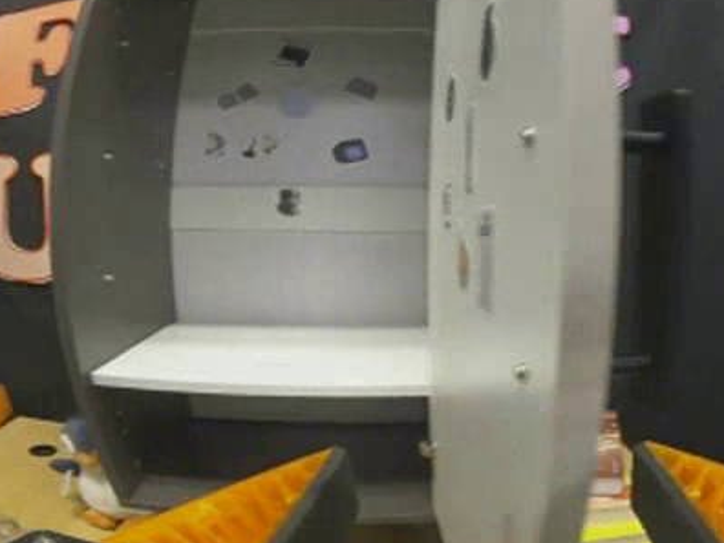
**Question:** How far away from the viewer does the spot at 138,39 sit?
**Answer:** Roughly 11.0 in.

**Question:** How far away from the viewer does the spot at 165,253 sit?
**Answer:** Roughly 14.0 in.

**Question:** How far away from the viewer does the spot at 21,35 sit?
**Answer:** Roughly 19.5 in.

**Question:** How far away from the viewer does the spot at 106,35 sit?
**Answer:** Roughly 9.6 in.

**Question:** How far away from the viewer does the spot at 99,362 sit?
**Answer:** Roughly 10.1 in.

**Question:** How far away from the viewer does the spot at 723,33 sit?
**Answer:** Roughly 37.9 in.

